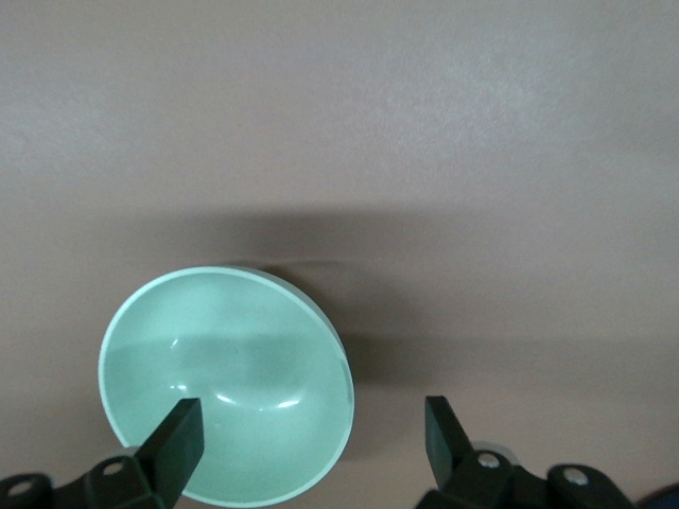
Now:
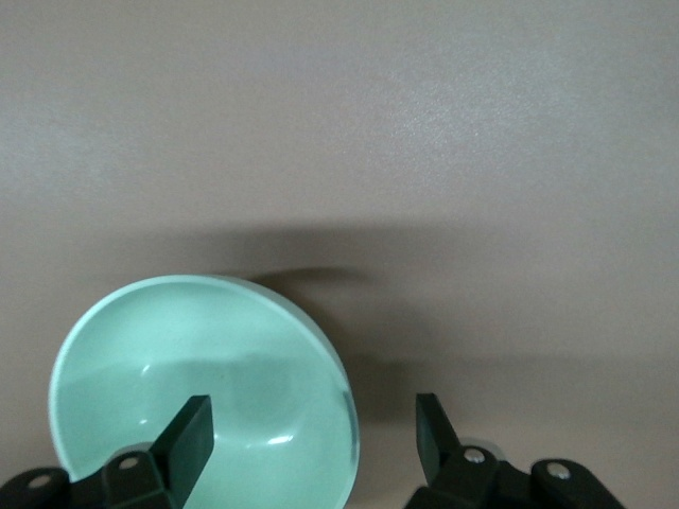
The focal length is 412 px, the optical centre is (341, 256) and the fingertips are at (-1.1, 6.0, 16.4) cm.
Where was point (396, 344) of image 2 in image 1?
[390, 322]
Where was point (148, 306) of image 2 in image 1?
[175, 292]
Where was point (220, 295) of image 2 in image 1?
[238, 283]
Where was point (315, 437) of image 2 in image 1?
[316, 403]
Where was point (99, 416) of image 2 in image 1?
[136, 380]
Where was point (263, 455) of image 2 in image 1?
[272, 417]
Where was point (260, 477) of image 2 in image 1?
[269, 436]
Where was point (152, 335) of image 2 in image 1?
[179, 315]
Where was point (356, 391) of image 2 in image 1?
[353, 363]
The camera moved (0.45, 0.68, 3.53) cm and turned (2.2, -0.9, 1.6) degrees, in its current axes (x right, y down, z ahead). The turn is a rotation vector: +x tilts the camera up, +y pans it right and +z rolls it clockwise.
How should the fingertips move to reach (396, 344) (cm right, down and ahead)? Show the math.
Same point in image 1: (390, 322)
Lens distortion: small
Without the rotation = (390, 322) rotated by (-2.2, 0.9, -1.6) degrees = (399, 337)
Disparity in y = 337 - 344 = -7 px, too small to triangulate
Depth by eye ≈ 20.7 cm
Right of the camera = (x - centre x) × depth / focal length = (396 - 341) × 20.7 / 412 = 2.8 cm
Down from the camera = (y - centre y) × depth / focal length = (344 - 256) × 20.7 / 412 = 4.4 cm
Offset = (right, down, depth) - fingertips = (2.8, 4.4, 20.7) - (-1.1, 6.0, 16.4) = (3.9, -1.6, 4.3) cm
Between the fingers? no
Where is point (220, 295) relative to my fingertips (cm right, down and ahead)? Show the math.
Same point in image 1: (238, 283)
Lens distortion: small
Without the rotation = (238, 283) rotated by (-2.2, 0.9, -1.6) degrees = (246, 302)
Disparity in x = 246 - 220 = 26 px
Pixels from centre = 246 - 341 = -95 px
Depth = (focal length × move right - pixels from centre × move ahead) / disparity = (412 × 0.45 - (-95) × 3.53) / 26 = (185.4 - (-335.35)) / 26 = 520.75 / 26 = 20.0 cm
Right of the camera = (x - centre x) × depth / focal length = (220 - 341) × 20.0 / 412 = -5.9 cm
Down from the camera = (y - centre y) × depth / focal length = (295 - 256) × 20.0 / 412 = 1.9 cm
Offset = (right, down, depth) - fingertips = (-5.9, 1.9, 20.0) - (-1.1, 6.0, 16.4) = (-4.8, -4.1, 3.6) cm
Between the fingers? no
